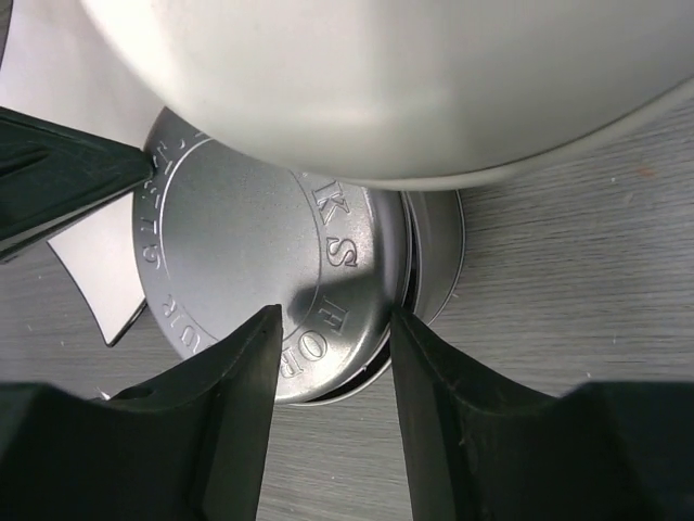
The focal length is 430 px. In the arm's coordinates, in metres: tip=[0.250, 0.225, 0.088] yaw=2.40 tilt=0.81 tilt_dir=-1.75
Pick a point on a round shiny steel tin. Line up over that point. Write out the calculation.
Round shiny steel tin: at (236, 233)
Going straight down, the gripper lands at: (334, 316)
Error right in the image ≈ -0.043 m
Error up in the image ≈ 0.027 m
Image right, in the arm's axes = (cos(yaw), sin(yaw)) = (cos(2.40), sin(2.40)) = (-0.737, 0.675)
Image up, in the arm's axes = (-sin(yaw), cos(yaw)) = (-0.675, -0.737)
Move = error right × image right + error up × image up = -0.043 × (-0.737, 0.675) + 0.027 × (-0.675, -0.737) = (0.013, -0.049) m
New position = tip + move = (0.250, 0.225) + (0.013, -0.049) = (0.263, 0.176) m
Length of the move = √(0.013² + (-0.049)²) = 0.051 m
Lined up already (within 0.02 m)? 0.051 ≥ 0.02, so no
